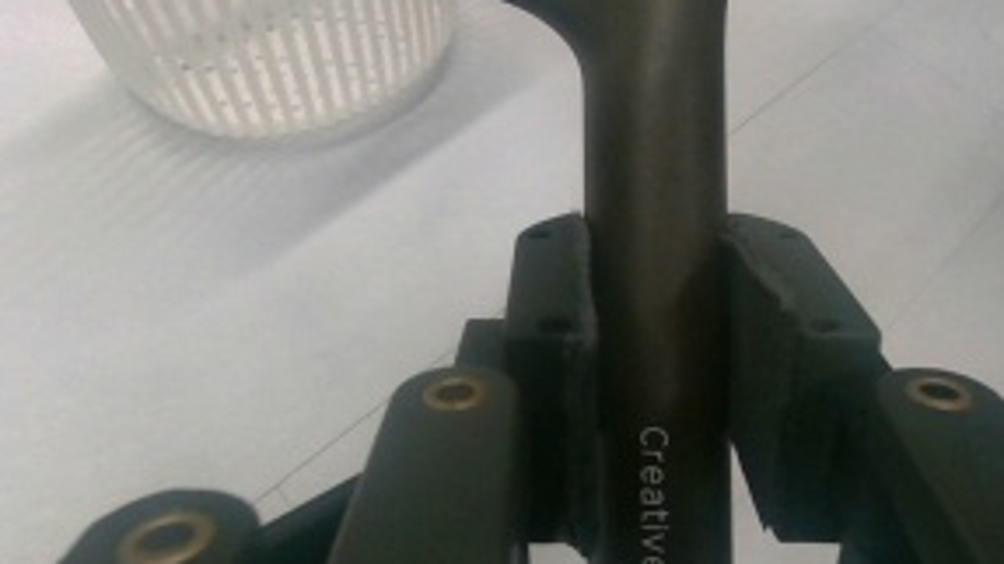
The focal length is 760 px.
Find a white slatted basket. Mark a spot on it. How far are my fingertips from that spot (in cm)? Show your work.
Where the fingertips would meet: at (639, 321), depth ≈ 10.8 cm
White slatted basket: at (257, 29), depth ≈ 21.9 cm
Ahead = object depth - fingertip depth = 21.9 - 10.8 = 11.1 cm
Right of the fingertips ≈ -10.6 cm
Down from the fingertips ≈ -8.9 cm
Straight-line distance = √(ahead² + right² + down²) = √(11.1² + (-10.6)² + (-8.9)²) = 17.7 cm
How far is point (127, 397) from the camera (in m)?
0.211
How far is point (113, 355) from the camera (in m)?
0.217
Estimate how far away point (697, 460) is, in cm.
9.7
